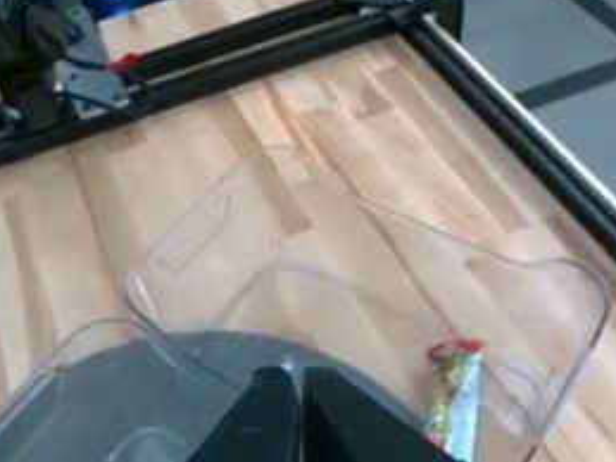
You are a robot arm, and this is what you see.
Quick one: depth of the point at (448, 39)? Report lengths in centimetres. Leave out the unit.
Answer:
77.3
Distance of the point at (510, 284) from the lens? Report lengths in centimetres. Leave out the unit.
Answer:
58.7
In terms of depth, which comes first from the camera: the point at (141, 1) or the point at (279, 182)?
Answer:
point at (279, 182)
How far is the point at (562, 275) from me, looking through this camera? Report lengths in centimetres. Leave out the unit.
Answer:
59.0
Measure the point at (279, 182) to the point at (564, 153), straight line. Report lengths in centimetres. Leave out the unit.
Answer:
23.6
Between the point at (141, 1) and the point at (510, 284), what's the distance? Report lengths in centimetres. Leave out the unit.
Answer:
184.0
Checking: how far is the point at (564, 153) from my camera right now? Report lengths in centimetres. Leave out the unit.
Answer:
66.2
